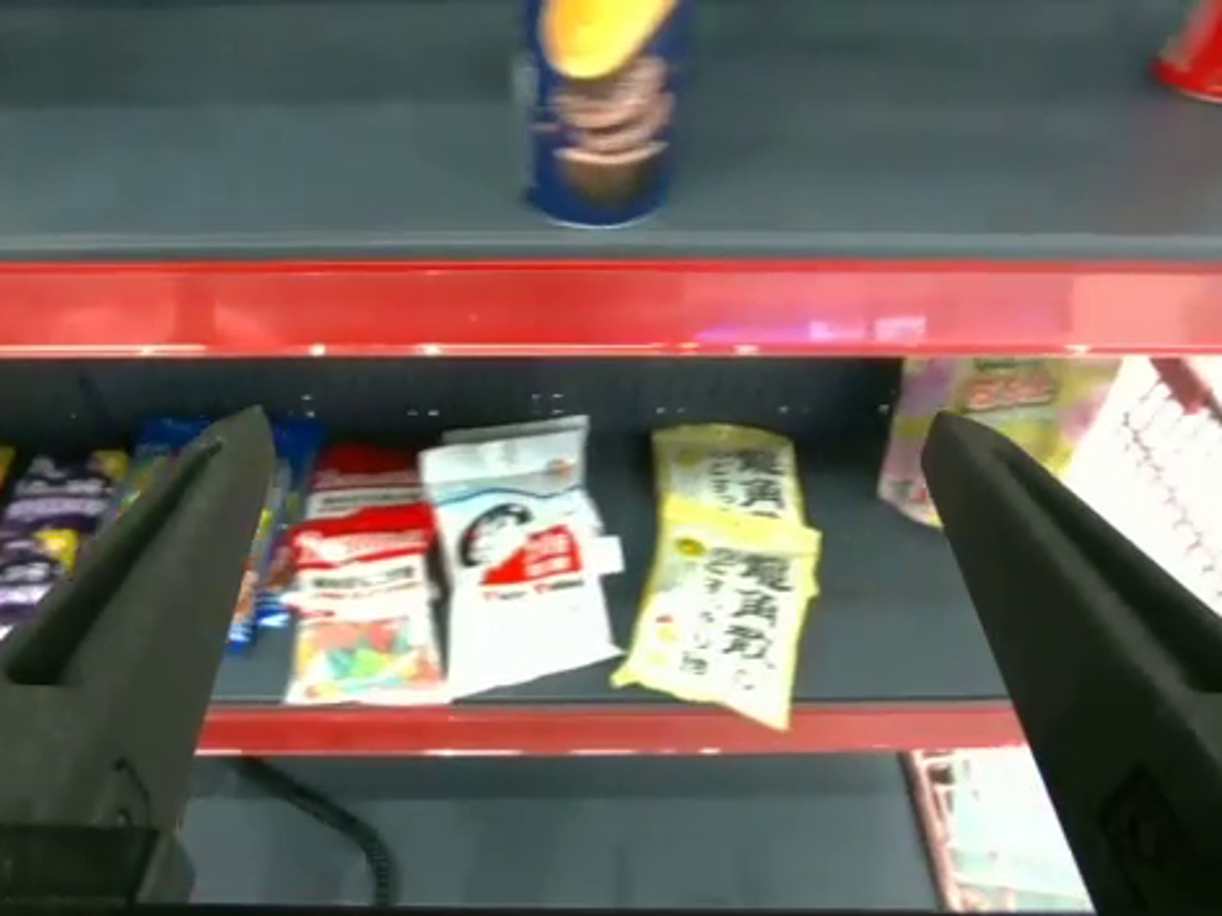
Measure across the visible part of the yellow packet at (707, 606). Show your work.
Actual span ≈ 12.5 cm
Opposite edges: (646, 590), (799, 630)
Apparent span = √((799 - 646)² + (630 - 590)²) = 158 px
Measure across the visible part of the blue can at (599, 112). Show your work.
Actual span ≈ 5.6 cm
Opposite edges: (530, 112), (673, 112)
Apparent span = 673 - 530 = 143 px
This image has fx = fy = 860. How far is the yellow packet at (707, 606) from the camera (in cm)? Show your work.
Distance from the camera = focal length · actual span / apparent span = 860 · 12.5 / 158 = 68.0 cm
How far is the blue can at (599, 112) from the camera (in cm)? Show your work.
Distance from the camera = focal length · actual span / apparent span = 860 · 5.6 / 143 = 33.7 cm
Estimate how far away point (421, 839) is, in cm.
99.1
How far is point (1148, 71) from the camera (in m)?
0.48
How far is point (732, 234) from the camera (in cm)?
35.5
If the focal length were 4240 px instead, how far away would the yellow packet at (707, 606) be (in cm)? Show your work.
Distance from the camera = focal length · actual span / apparent span = 4240 · 12.5 / 158 = 335.4 cm
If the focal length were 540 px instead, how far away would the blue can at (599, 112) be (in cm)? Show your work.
Distance from the camera = focal length · actual span / apparent span = 540 · 5.6 / 143 = 21.1 cm
